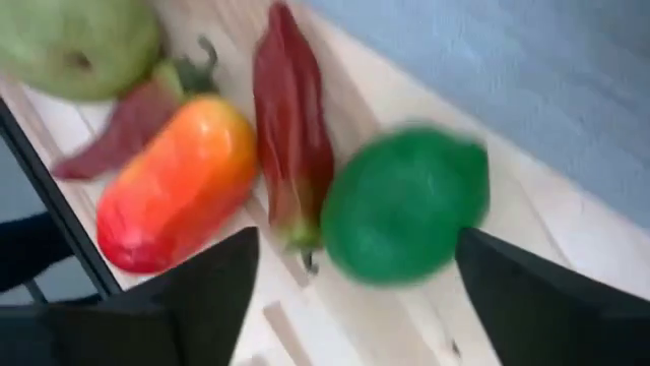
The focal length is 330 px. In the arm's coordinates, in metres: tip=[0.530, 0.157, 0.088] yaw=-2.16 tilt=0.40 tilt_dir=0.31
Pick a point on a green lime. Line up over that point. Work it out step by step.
Green lime: pixel (403, 203)
Spot straight below the gripper: (370, 225)
Gap right in the picture ~ 0.012 m
Gap up in the picture ~ 0.009 m
Picture right, in the arm's axes = (cos(yaw), sin(yaw)) = (cos(-2.16), sin(-2.16)) = (-0.556, -0.831)
Picture up, in the arm's axes = (-sin(yaw), cos(yaw)) = (0.831, -0.556)
Move = gap right * picture right + gap up * picture up = 0.012 * (-0.556, -0.831) + 0.009 * (0.831, -0.556) = (0.001, -0.015) m
Target = tip + move = (0.530, 0.157) + (0.001, -0.015) = (0.531, 0.142) m
Length of the move = sqrt(0.001**2 + (-0.015)**2) = 0.015 m
Lined up already (within 0.02 m)? 0.015 < 0.02, so yes
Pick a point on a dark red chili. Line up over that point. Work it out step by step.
Dark red chili: pixel (289, 142)
Spot straight below the gripper: (370, 225)
Gap right in the picture ~ -0.048 m
Gap up in the picture ~ 0.033 m
Picture right, in the arm's axes = (cos(yaw), sin(yaw)) = (cos(-2.16), sin(-2.16)) = (-0.556, -0.831)
Picture up, in the arm's axes = (-sin(yaw), cos(yaw)) = (0.831, -0.556)
Move = gap right * picture right + gap up * picture up = -0.048 * (-0.556, -0.831) + 0.033 * (0.831, -0.556) = (0.054, 0.022) m
Target = tip + move = (0.530, 0.157) + (0.054, 0.022) = (0.584, 0.179) m
Length of the move = sqrt(0.054**2 + 0.022**2) = 0.058 m
Lined up already (within 0.02 m)? 0.058 >= 0.02, so no
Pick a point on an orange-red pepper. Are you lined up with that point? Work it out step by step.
Orange-red pepper: pixel (179, 178)
Spot straight below the gripper: (370, 225)
Gap right in the picture ~ -0.103 m
Gap up in the picture ~ 0.014 m
Picture right, in the arm's axes = (cos(yaw), sin(yaw)) = (cos(-2.16), sin(-2.16)) = (-0.556, -0.831)
Picture up, in the arm's axes = (-sin(yaw), cos(yaw)) = (0.831, -0.556)
Move = gap right * picture right + gap up * picture up = -0.103 * (-0.556, -0.831) + 0.014 * (0.831, -0.556) = (0.069, 0.078) m
Target = tip + move = (0.530, 0.157) + (0.069, 0.078) = (0.599, 0.235) m
Length of the move = sqrt(0.069**2 + 0.078**2) = 0.104 m
Lined up (within 0.02 m)? 0.104 >= 0.02, so no
